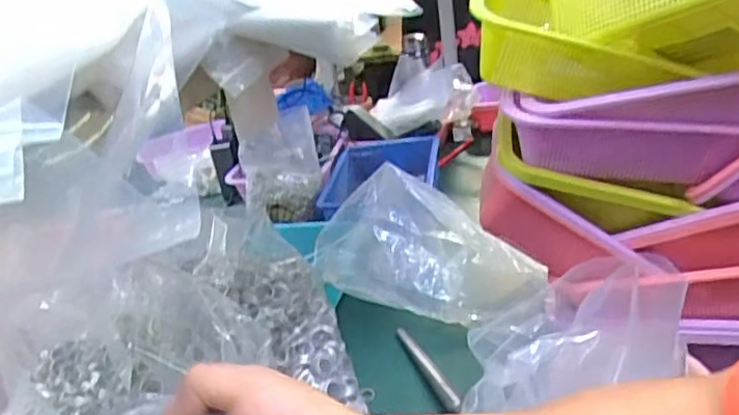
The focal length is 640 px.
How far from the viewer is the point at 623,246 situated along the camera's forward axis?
63.3 centimetres

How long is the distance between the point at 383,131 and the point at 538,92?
84.9cm

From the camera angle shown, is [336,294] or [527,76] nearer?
[527,76]

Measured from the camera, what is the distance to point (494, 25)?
20.95 inches

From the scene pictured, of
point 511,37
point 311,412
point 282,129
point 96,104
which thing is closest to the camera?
point 311,412

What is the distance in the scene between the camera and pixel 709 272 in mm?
605

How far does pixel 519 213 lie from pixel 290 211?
1.904 ft

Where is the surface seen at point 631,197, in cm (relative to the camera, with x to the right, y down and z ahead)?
(24.7, -0.9, 60.6)

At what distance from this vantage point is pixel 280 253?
0.846 metres

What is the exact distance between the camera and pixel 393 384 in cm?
85.5

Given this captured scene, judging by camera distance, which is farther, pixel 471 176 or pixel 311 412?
pixel 471 176

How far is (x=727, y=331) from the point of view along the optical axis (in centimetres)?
63.1

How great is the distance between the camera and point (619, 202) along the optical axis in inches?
24.07

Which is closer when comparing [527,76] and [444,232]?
[527,76]

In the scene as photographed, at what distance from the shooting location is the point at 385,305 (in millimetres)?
867

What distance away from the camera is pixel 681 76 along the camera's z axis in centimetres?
53.2

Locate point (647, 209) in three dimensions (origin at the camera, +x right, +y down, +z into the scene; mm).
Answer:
(262, 1, 608)

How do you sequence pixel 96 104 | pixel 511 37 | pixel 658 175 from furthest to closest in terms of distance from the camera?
pixel 658 175 > pixel 511 37 > pixel 96 104

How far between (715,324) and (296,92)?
1.042 meters

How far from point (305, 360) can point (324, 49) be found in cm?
38.3

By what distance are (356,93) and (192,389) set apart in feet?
4.465

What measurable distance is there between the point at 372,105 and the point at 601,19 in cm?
101.0

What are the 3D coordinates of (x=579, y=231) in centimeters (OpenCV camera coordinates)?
(20.8, 2.4, 63.6)
